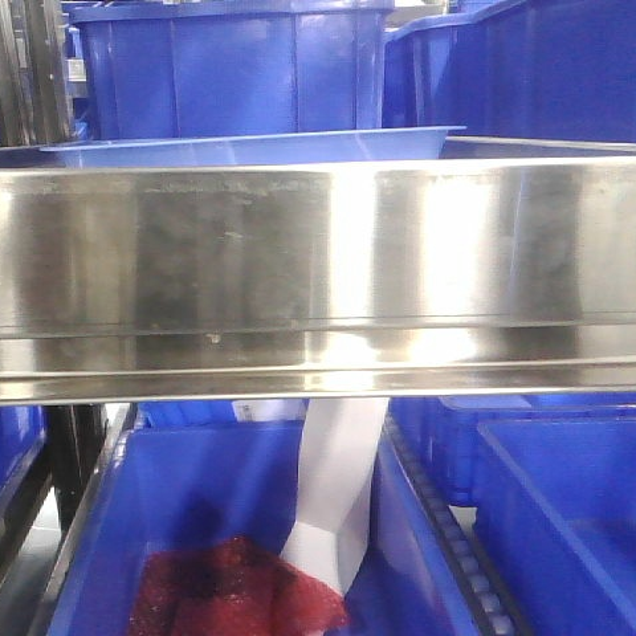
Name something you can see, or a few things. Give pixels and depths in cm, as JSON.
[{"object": "blue plastic tray", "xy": [400, 141], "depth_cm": 50.1}, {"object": "blue crate", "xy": [445, 427], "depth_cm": 100.4}, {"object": "stainless steel shelf rail", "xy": [317, 278], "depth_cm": 26.9}, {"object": "white paper sheet", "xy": [341, 437], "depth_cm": 84.9}]
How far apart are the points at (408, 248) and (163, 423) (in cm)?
70.7
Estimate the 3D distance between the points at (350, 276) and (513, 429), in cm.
74.8
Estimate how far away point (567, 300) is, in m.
0.273
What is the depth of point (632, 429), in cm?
91.4
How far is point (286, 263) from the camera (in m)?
0.267
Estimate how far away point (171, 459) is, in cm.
88.9
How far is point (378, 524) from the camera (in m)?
0.843
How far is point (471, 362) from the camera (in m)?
0.313
